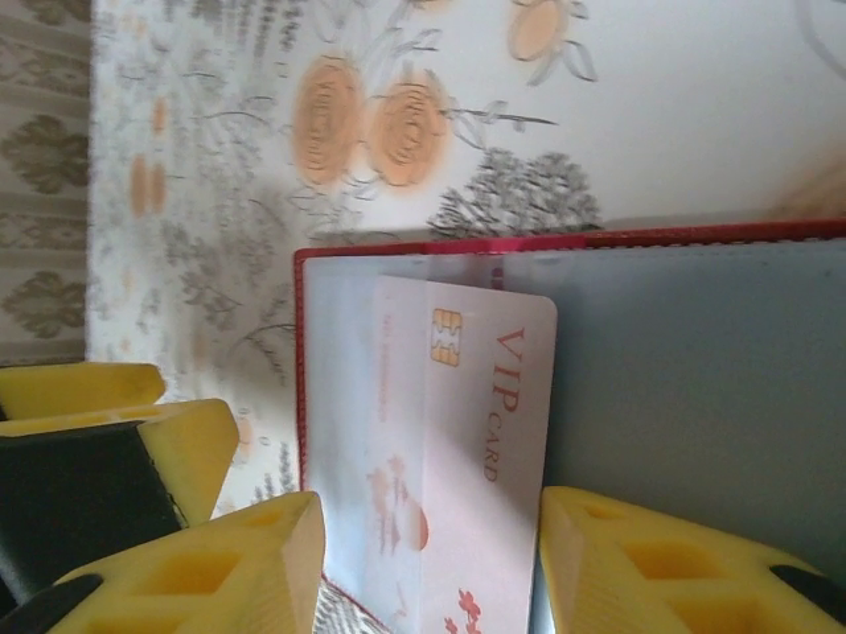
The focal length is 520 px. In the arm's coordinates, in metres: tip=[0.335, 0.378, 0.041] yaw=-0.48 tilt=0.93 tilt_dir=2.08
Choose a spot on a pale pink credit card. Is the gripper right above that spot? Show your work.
Pale pink credit card: pixel (483, 423)
Going straight down, the gripper lands at: (503, 489)
Error right in the picture ≈ -0.004 m
Error up in the picture ≈ 0.012 m
Picture right, in the arm's axes = (cos(yaw), sin(yaw)) = (cos(-0.48), sin(-0.48)) = (0.887, -0.462)
Picture up, in the arm's axes = (-sin(yaw), cos(yaw)) = (0.462, 0.887)
Move = error right × picture right + error up × picture up = -0.004 × (0.887, -0.462) + 0.012 × (0.462, 0.887) = (0.002, 0.012) m
Target = tip + move = (0.335, 0.378) + (0.002, 0.012) = (0.337, 0.390) m
Distance to move = √(0.002² + 0.012²) = 0.012 m
Lined up (within 0.02 m)? 0.012 < 0.02, so yes
